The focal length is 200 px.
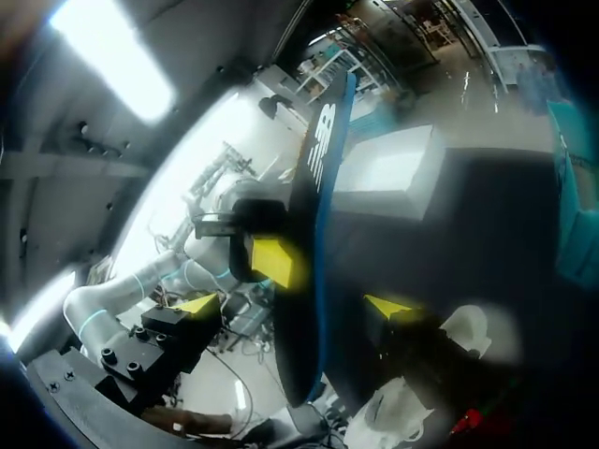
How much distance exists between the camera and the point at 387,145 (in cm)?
54.0

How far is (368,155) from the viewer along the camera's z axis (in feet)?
1.975

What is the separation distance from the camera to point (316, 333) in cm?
9.5

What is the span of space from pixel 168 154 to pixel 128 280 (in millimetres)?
4178

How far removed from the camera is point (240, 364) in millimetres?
1721

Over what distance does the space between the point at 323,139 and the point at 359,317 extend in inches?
15.68

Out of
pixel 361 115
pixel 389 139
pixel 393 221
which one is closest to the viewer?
pixel 393 221

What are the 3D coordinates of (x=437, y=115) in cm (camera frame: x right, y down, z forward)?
(184.1, -142.5, 172.3)

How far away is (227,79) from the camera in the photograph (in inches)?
142.76

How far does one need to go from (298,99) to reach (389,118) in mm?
3096

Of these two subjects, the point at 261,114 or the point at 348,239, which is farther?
the point at 261,114

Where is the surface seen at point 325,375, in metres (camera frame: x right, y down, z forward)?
(0.070, 0.328, 0.341)

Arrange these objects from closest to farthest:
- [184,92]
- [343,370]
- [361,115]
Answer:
[343,370]
[361,115]
[184,92]

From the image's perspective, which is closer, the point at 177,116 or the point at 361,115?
the point at 361,115

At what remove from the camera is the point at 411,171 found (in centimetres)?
38.7

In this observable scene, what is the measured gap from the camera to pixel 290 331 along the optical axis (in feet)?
0.419

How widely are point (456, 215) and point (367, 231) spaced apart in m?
0.263

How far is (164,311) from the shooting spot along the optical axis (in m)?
0.073

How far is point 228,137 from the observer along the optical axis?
13.138 ft

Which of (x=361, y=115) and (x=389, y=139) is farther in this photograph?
(x=361, y=115)

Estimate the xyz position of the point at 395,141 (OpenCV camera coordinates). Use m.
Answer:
(0.317, -0.266, 0.518)

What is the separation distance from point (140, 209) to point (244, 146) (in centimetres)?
274.9

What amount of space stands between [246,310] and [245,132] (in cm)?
386.2
